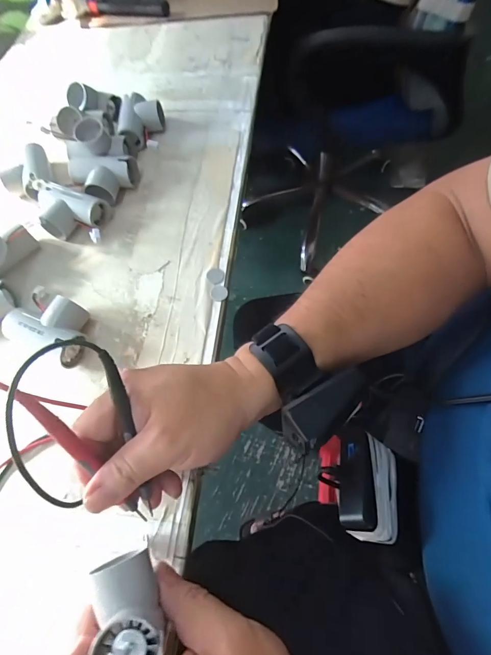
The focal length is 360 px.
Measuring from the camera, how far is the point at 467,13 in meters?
0.621

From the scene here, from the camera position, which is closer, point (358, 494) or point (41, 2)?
point (358, 494)

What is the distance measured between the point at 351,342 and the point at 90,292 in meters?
0.272

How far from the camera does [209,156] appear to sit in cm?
46.5

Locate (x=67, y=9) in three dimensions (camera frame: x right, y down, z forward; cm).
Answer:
(-32.2, -57.5, 66.1)

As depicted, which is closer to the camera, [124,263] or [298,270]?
[124,263]

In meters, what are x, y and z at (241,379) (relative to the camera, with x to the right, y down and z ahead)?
(-0.003, 0.036, 0.254)

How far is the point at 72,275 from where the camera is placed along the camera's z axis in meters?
0.401

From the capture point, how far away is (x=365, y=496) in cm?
26.0

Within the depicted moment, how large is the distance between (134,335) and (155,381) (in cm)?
13.4

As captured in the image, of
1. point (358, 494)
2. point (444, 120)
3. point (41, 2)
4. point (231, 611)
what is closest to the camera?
point (231, 611)

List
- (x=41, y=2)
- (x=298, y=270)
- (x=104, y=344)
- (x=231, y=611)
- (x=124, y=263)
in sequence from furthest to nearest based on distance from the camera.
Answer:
(x=298, y=270) → (x=41, y=2) → (x=124, y=263) → (x=104, y=344) → (x=231, y=611)

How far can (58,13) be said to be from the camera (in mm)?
670

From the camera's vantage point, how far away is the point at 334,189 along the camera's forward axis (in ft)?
4.067

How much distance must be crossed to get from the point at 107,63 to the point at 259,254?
2.534 ft

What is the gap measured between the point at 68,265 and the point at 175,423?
0.891 ft

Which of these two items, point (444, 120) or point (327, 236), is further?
point (327, 236)

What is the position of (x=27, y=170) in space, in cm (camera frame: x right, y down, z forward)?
(-26.1, -18.8, 43.8)

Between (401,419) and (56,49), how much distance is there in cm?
80.6

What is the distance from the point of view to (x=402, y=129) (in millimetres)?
867

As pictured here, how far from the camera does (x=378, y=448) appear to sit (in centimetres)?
29.4

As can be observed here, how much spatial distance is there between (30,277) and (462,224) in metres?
0.415

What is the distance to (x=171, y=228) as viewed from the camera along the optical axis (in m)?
0.412
